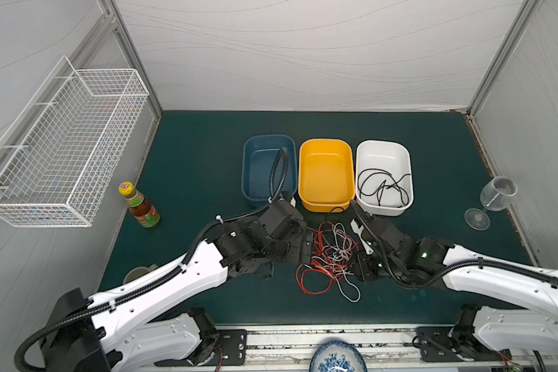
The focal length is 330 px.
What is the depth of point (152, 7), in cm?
94.8
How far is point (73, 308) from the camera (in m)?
0.415
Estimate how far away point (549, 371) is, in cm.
71.9
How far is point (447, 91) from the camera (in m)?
1.192
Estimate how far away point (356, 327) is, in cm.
78.4
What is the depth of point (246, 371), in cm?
72.3
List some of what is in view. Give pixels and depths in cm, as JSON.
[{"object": "black cable", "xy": [396, 186], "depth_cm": 103.3}, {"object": "yellow plastic bin", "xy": [326, 175], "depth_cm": 103.4}, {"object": "sauce bottle yellow cap", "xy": [147, 215], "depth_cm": 88.5}, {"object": "white wire basket", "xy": [50, 167], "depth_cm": 68.5}, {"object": "white plastic bin", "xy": [384, 186], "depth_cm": 100.9}]
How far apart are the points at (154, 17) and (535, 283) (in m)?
1.075
